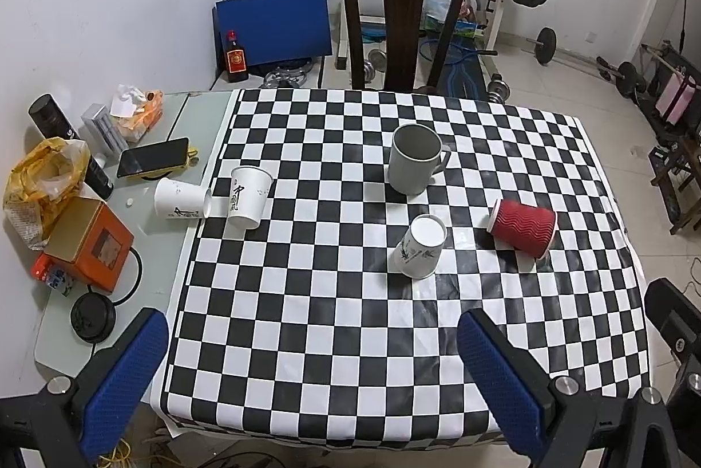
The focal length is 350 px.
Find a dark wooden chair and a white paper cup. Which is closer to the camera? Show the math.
Dark wooden chair: pixel (403, 26), depth: about 96.8 cm
White paper cup: pixel (418, 246), depth: about 41.7 cm
Comparison: 41.7 < 96.8
Closer to the camera: white paper cup
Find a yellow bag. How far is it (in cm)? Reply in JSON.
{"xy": [42, 177], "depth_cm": 39.6}
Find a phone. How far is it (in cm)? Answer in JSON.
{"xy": [154, 157], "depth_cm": 60.2}
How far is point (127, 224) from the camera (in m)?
0.548
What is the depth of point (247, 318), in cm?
45.2
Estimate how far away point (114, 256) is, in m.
0.480
